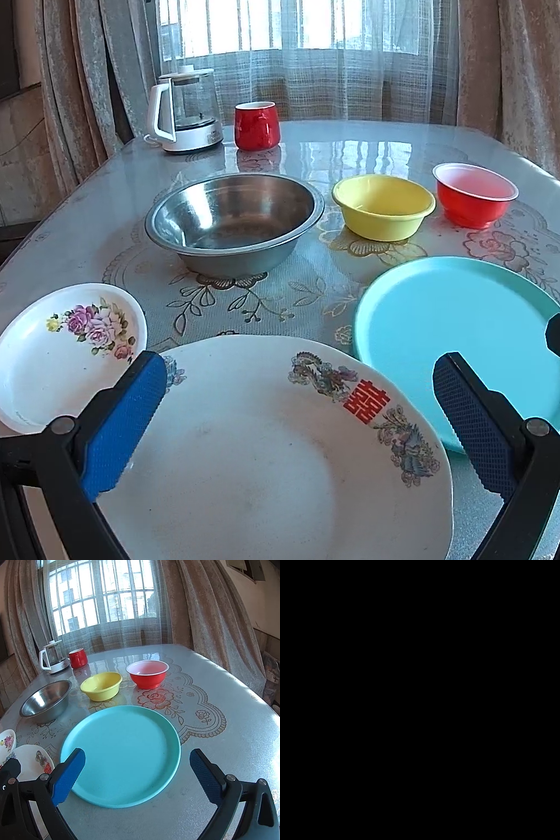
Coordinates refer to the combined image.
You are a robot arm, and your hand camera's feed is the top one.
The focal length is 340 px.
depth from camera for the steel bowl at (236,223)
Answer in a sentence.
It's 37.9 centimetres away.
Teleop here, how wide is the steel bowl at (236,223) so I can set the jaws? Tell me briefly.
roughly 15.4 centimetres
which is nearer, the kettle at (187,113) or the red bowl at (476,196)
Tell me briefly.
The red bowl.
